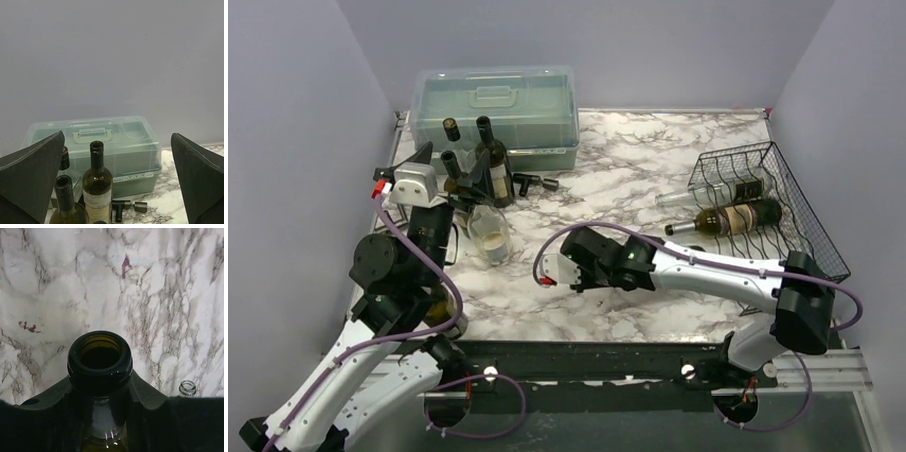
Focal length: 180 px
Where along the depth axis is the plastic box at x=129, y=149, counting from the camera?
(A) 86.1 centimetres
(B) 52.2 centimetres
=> (B) 52.2 centimetres
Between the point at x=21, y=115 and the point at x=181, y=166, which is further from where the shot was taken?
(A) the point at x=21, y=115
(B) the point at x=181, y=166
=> (A) the point at x=21, y=115
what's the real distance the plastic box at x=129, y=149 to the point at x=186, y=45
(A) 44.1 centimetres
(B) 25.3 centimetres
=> (A) 44.1 centimetres
